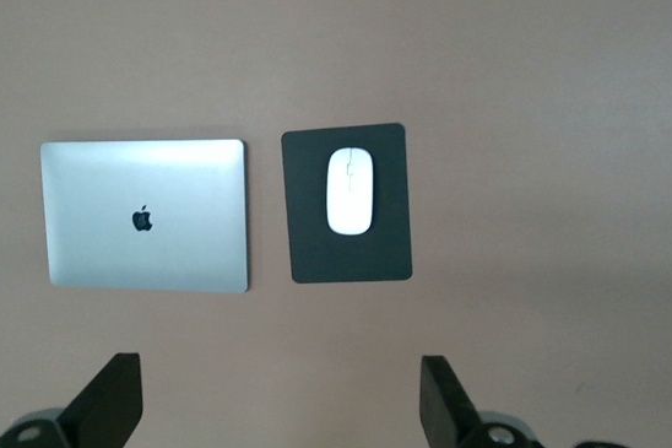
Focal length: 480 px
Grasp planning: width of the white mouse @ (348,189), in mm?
The white mouse @ (348,189): about 59 mm.
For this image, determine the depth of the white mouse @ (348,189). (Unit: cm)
61.9 cm.
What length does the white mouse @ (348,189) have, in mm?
Maybe 114 mm.
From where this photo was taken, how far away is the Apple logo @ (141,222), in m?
It's roughly 0.669 m from the lens.
